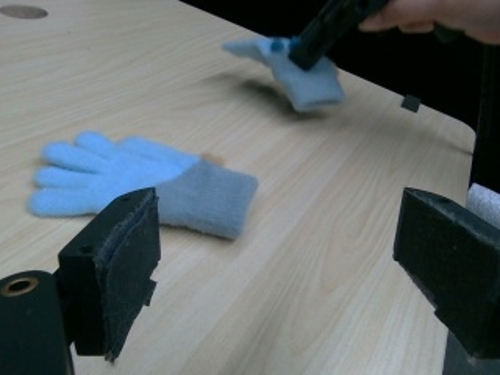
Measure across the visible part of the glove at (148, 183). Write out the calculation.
True span ≈ 13.4 cm
Endpoints: (38, 170), (253, 196)
Apparent span = √((253 - 38)² + (196 - 170)²) = 217 px
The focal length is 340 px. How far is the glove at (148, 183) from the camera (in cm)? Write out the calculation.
Depth = focal length · true span / apparent span = 340 · 13.4 / 217 = 21.0 cm
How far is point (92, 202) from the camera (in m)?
0.20
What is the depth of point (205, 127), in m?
0.29
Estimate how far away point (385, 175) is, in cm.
29.7
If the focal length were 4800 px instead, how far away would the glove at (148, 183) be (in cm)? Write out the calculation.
Depth = focal length · true span / apparent span = 4800 · 13.4 / 217 = 296.4 cm
